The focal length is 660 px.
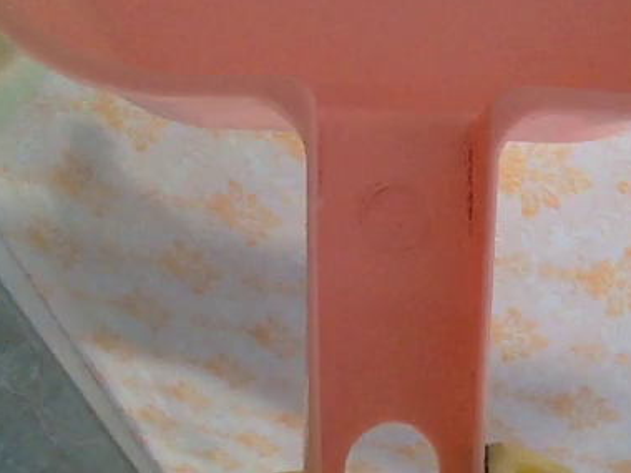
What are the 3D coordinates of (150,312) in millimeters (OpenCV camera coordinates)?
(-142, 67, 584)

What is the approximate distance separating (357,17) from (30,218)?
481 mm

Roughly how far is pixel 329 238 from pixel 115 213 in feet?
1.430

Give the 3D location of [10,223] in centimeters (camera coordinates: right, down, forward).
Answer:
(-24.3, -1.0, 55.0)

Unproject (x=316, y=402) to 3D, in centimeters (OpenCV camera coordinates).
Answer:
(0.0, 2.2, 8.6)

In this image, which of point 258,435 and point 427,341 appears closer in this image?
point 427,341

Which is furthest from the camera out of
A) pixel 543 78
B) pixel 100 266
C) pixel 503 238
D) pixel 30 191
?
pixel 100 266

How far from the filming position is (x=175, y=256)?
0.508m

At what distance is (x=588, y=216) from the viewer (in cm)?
34.0

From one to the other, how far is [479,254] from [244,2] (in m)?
0.068

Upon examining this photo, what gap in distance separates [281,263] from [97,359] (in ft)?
1.048

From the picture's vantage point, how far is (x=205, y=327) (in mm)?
572

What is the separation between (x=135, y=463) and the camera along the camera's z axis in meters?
0.801

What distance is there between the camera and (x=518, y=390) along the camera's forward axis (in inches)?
18.78

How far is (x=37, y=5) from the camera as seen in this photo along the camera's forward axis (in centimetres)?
10.8

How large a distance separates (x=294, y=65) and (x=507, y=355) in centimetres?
37.8

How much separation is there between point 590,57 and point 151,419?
0.727 meters

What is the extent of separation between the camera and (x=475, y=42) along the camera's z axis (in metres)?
0.118

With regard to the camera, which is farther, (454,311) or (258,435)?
(258,435)

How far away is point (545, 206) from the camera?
0.347 metres

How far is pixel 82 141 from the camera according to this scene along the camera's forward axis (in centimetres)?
44.9

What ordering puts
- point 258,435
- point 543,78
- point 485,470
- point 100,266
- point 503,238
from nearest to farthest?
point 485,470, point 543,78, point 503,238, point 100,266, point 258,435

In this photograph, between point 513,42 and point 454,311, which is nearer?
point 454,311
